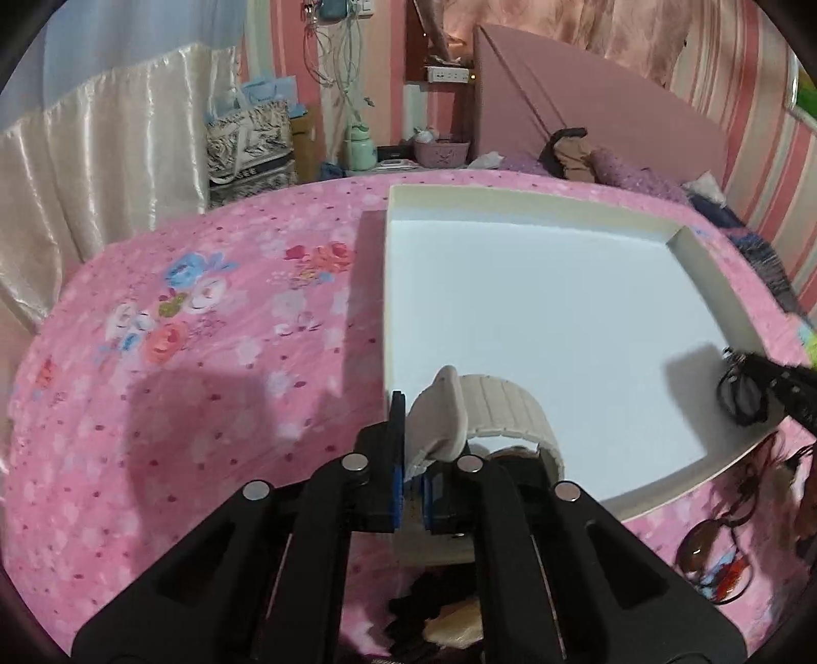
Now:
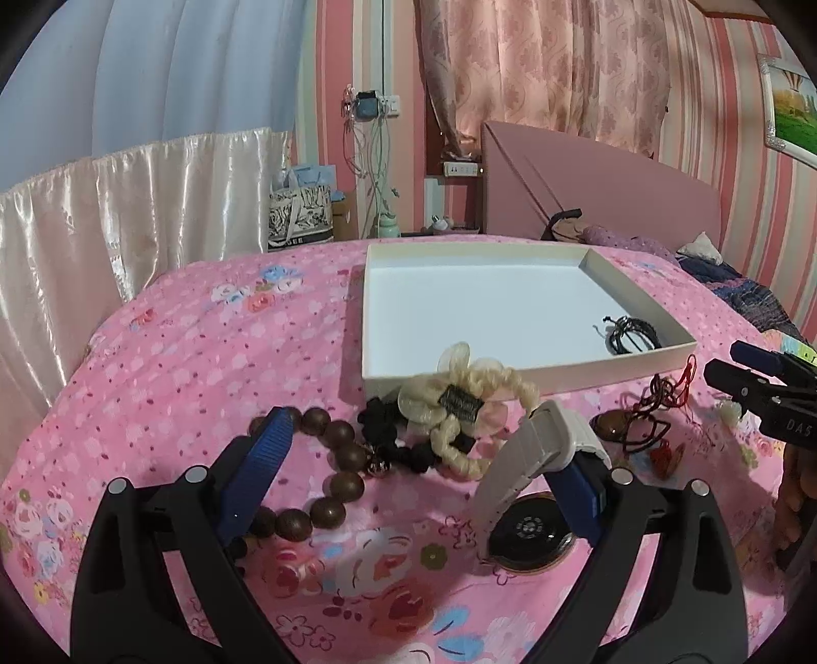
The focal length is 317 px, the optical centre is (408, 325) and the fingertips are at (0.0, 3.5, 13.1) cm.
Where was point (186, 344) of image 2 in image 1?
[83, 446]
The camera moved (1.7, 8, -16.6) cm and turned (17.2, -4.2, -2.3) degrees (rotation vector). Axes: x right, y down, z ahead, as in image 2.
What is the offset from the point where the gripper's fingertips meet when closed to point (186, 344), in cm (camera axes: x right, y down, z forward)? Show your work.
In image 1: (83, 446)
Lens distortion: too large to triangulate
Depth by eye ≈ 25.6 cm
Right of the camera ≈ -22.0 cm
Down from the camera ≈ 1.9 cm
Offset = (right, down, depth) - fingertips = (-22.0, 1.9, 25.6) - (0.0, 3.5, 13.1) = (-22.0, -1.6, 12.5) cm
Between the fingers? no
